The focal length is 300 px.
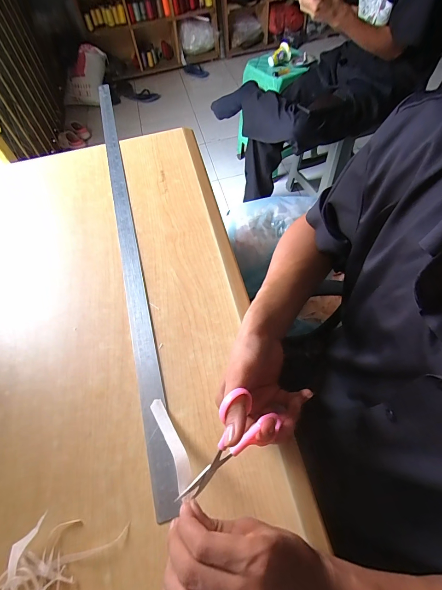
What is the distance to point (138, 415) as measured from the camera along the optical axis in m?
0.352

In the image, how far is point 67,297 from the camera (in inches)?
17.73

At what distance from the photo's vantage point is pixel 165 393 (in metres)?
0.363

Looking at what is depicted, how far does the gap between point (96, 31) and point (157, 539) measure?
8.787 feet

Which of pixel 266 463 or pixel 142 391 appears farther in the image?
pixel 142 391

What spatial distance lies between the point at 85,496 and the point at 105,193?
47.8cm

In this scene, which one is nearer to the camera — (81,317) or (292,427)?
(292,427)

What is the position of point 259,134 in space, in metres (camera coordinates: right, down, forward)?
(0.133, -0.555, 1.034)

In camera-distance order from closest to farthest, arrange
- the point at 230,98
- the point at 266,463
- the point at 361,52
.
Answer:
the point at 266,463, the point at 361,52, the point at 230,98

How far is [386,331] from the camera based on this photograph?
275 millimetres

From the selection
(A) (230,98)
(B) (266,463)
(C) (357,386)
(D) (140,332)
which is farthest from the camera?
(A) (230,98)

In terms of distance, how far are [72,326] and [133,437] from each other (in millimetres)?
184

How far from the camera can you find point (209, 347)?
0.391 m

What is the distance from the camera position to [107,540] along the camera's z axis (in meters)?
0.289

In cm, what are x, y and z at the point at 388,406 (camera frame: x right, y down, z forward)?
(15.8, 10.5, 28.0)

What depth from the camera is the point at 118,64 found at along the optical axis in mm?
2116

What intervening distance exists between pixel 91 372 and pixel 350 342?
0.334 m

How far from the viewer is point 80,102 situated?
2.056m

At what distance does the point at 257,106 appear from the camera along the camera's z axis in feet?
3.465

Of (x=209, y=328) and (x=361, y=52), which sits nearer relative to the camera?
(x=209, y=328)

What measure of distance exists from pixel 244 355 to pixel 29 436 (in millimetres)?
278

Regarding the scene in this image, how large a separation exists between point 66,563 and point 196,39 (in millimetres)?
2919

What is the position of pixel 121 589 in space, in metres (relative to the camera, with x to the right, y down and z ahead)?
(-0.091, 0.268, 0.272)
